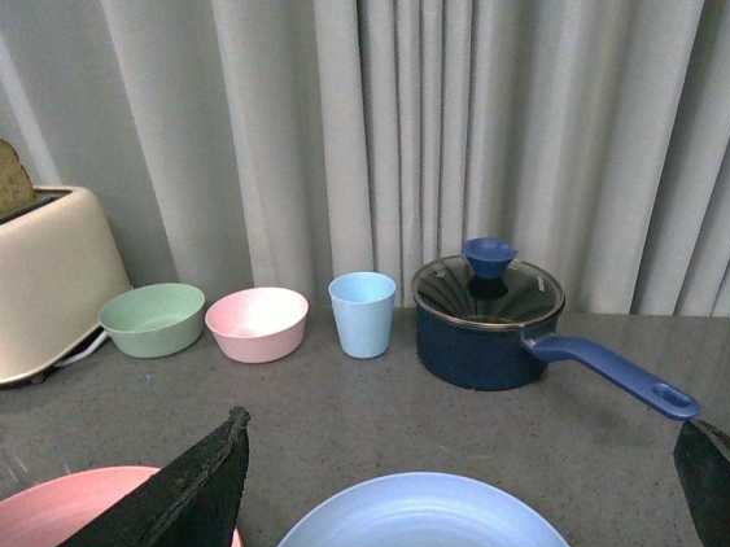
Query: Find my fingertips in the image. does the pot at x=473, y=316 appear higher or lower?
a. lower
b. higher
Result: b
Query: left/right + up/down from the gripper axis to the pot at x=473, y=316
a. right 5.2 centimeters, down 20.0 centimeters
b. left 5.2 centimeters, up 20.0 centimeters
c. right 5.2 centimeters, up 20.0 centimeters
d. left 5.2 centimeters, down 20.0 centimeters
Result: a
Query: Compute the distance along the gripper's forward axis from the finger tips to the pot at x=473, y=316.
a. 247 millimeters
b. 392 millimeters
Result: b
